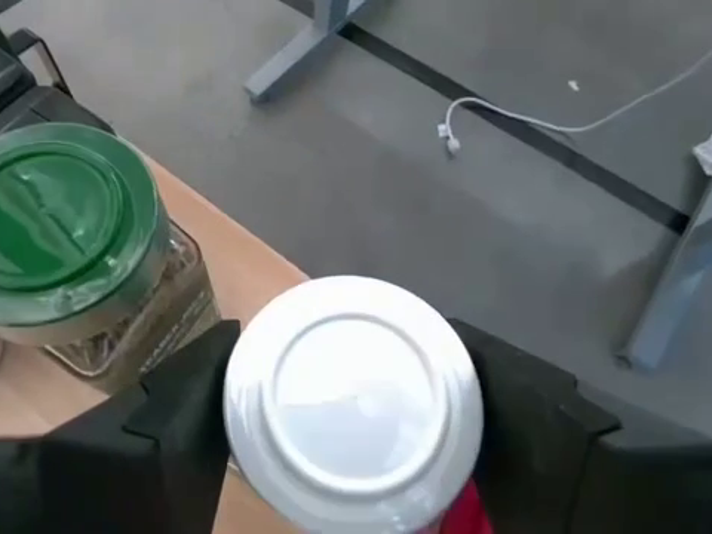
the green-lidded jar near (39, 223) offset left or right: left: 5.8cm
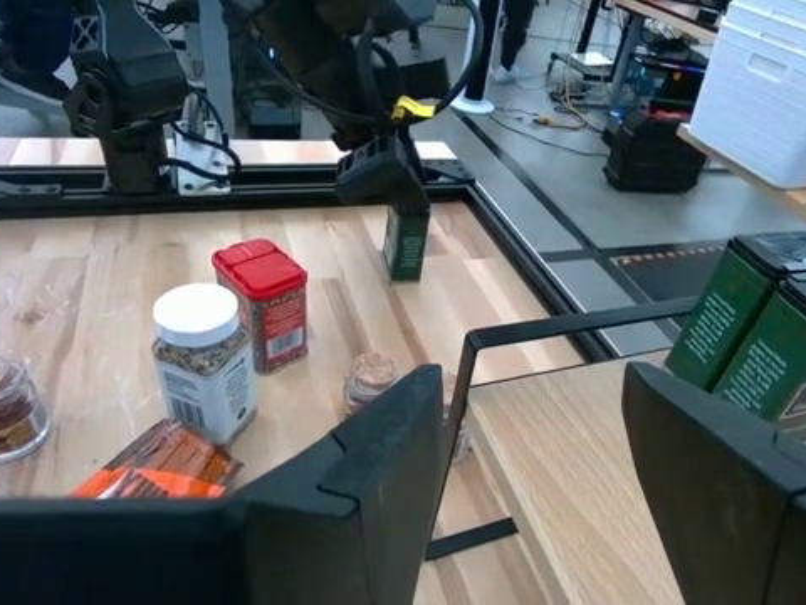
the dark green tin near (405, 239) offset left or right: left: 8.6cm
